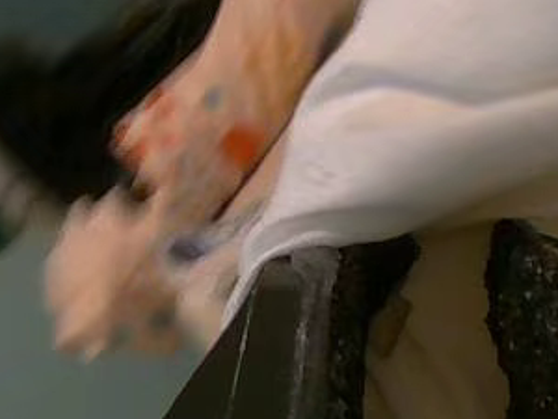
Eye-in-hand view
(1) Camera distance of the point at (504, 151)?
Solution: 0.08 m.
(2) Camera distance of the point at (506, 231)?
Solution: 0.09 m.
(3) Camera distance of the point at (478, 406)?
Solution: 0.09 m.
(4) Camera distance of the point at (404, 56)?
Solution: 0.09 m.
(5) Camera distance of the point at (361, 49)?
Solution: 0.10 m.
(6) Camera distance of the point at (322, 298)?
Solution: 0.08 m.
